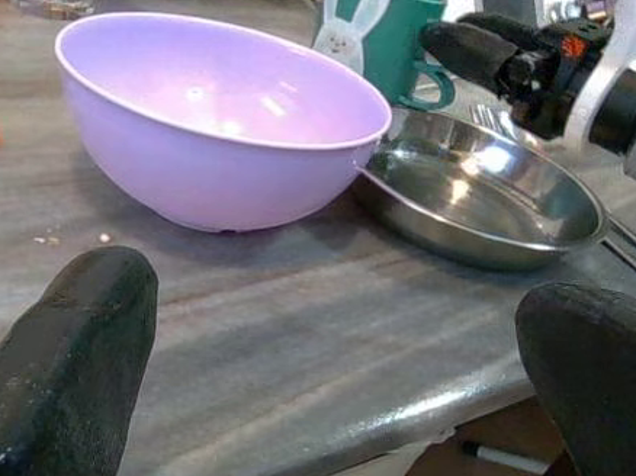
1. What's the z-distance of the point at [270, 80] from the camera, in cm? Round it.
32 cm
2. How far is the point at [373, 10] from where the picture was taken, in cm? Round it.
37 cm
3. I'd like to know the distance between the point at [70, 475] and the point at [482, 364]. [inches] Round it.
8 in
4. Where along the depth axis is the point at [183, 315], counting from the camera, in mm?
221 mm
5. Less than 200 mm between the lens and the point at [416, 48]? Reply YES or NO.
NO
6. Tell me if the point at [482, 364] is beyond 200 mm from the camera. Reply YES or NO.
YES
